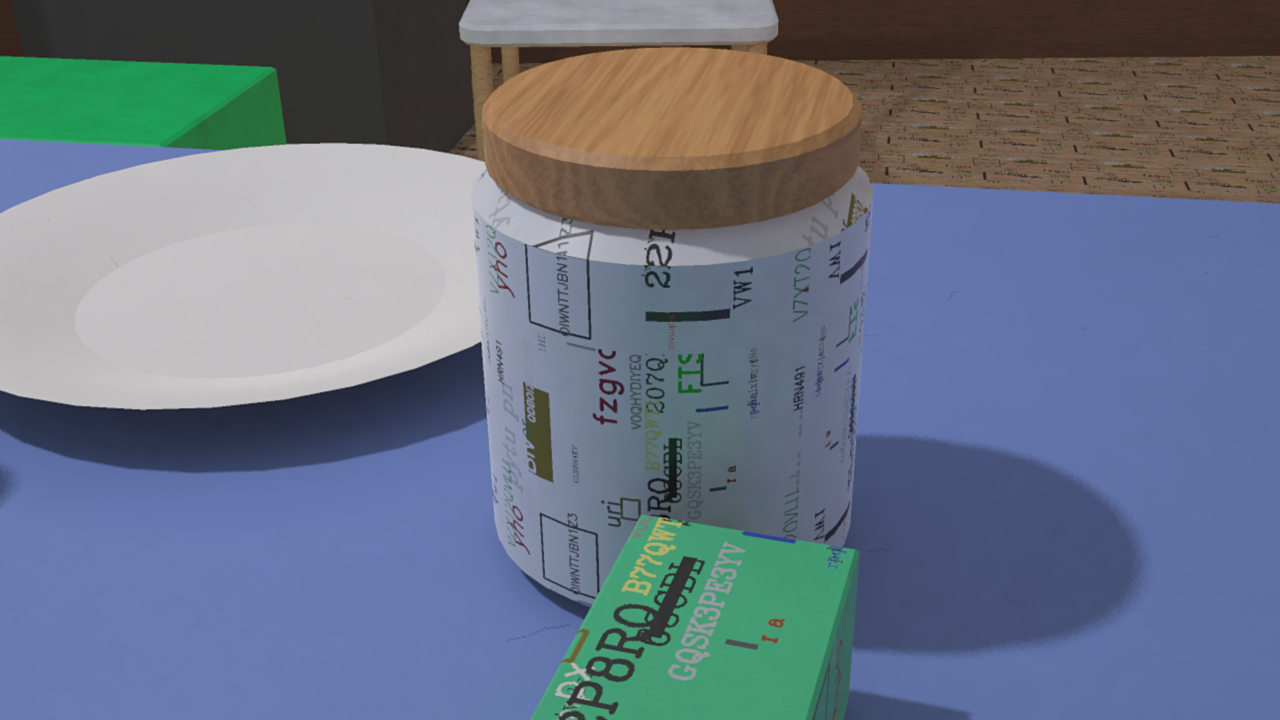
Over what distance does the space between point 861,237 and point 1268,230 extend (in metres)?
0.29

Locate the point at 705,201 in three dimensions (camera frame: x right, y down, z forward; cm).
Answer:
(1.2, -3.0, 26.5)

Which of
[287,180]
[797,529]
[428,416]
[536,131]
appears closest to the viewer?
[536,131]

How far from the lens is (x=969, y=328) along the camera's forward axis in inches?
17.44

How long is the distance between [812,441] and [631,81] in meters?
0.09

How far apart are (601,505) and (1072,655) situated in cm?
10.8

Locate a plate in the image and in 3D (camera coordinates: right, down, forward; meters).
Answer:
[239, 276], at (-0.137, -0.029, 0.476)

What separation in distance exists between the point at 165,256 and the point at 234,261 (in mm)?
26

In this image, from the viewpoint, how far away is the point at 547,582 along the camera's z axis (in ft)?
1.04

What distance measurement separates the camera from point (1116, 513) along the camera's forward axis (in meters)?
0.35

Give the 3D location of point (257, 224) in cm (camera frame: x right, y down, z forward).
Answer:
(-14.2, -5.0, 51.6)

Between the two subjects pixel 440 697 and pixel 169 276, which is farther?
pixel 169 276

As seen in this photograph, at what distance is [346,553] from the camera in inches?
13.36

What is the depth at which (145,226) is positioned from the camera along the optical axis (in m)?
0.50

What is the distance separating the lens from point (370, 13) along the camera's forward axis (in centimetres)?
233.5

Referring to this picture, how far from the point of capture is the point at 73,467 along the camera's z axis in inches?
14.80

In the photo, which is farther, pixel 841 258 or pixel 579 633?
pixel 841 258

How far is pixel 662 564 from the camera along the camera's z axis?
10.55 inches
